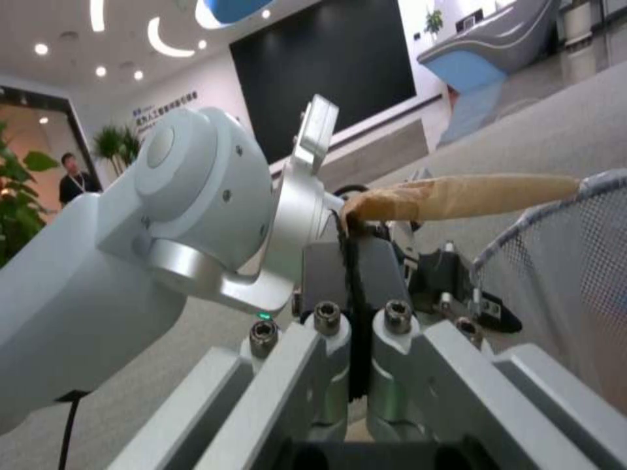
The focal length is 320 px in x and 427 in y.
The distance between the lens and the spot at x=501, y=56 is five hundred forty-four centimetres.
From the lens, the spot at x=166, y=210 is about twenty centimetres away.
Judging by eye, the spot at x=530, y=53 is five hundred thirty-six centimetres from the camera.
